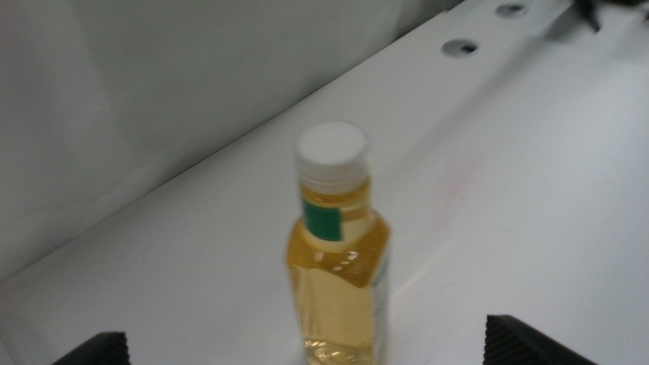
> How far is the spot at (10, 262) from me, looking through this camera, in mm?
Looks like 397 mm.
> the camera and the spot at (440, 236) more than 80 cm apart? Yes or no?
no
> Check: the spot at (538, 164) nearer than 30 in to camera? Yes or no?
yes
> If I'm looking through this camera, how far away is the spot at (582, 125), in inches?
Around 18.5 in.
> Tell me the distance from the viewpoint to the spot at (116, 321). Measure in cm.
I'd say 40.0 cm.
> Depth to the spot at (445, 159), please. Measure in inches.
About 18.4 in from the camera.
